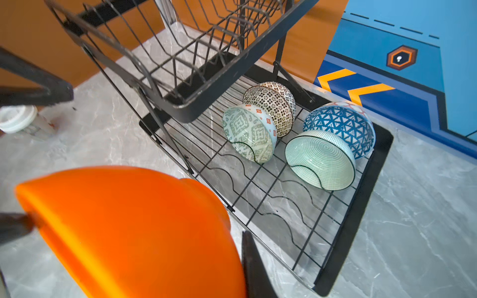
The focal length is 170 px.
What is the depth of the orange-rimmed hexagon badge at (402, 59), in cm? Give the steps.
Physical size ~ 4.1 cm
Opposite edges: (397, 48), (406, 67)
Size in the image = sqrt((406 - 397)**2 + (67 - 48)**2) = 21 px
Depth = focal length * physical size / size in the image = 170 * 4.1 / 21 = 33.2 cm
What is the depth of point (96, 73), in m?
0.55
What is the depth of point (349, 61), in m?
0.39
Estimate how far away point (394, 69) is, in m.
0.35
